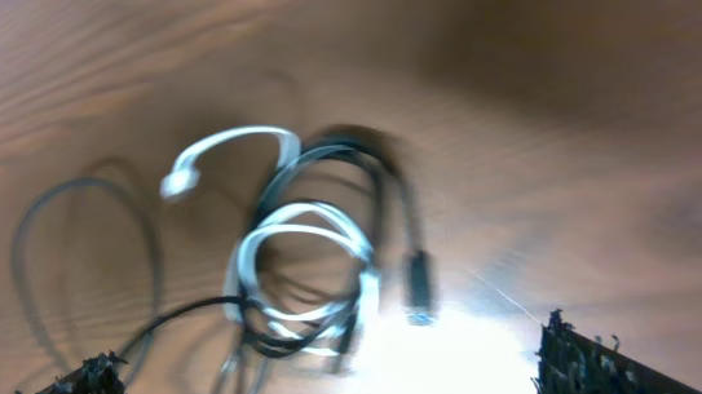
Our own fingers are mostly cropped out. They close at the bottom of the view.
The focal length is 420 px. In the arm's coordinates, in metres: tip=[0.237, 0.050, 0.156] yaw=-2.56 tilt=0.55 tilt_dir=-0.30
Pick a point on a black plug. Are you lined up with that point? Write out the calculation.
Black plug: pixel (420, 299)
Where the gripper would land: (418, 284)
Offset right in the image ≈ 0.002 m
Offset up in the image ≈ -0.008 m
Image right, in the arm's axes = (cos(yaw), sin(yaw)) = (cos(-2.56), sin(-2.56)) = (-0.836, -0.549)
Image up, in the arm's axes = (-sin(yaw), cos(yaw)) = (0.549, -0.836)
Move = offset right × image right + offset up × image up = 0.002 × (-0.836, -0.549) + (-0.008) × (0.549, -0.836) = (-0.006, 0.006) m
New position = tip + move = (0.237, 0.050) + (-0.006, 0.006) = (0.231, 0.056) m
Distance to move = √((-0.006)² + 0.006²) = 0.008 m
Lined up (within 0.02 m)? 0.008 < 0.02, so yes
